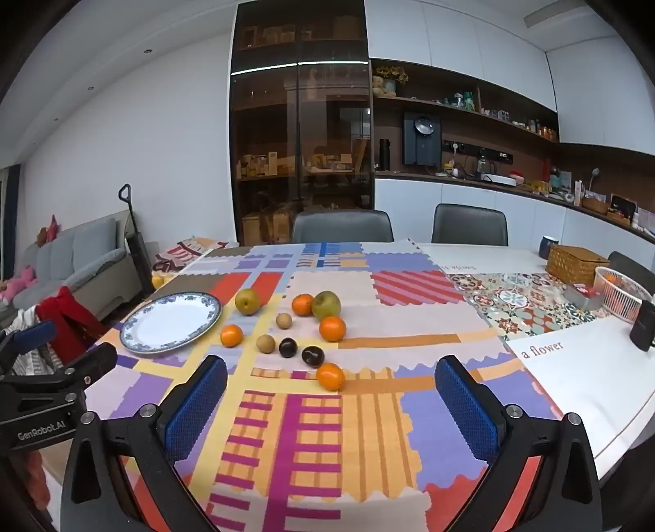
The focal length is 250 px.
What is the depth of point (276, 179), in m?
1.433
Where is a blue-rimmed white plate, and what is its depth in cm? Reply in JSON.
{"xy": [171, 320], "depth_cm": 41.6}
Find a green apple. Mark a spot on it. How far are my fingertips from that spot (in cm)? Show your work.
Where the fingertips would meet: pixel (333, 351), depth: about 12.9 cm
Green apple: pixel (326, 303), depth: about 40.7 cm
Ahead = object depth - fingertip depth = 40.7 - 12.9 = 27.8 cm
Right of the fingertips: about -0.9 cm
Down from the fingertips: about -0.2 cm
Total distance = sqrt(ahead^2 + right^2 + down^2) = sqrt(27.8^2 + (-0.9)^2 + (-0.2)^2) = 27.8 cm
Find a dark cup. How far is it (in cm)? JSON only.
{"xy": [547, 242], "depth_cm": 72.1}
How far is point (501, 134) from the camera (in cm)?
143.0
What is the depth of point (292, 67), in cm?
109.4
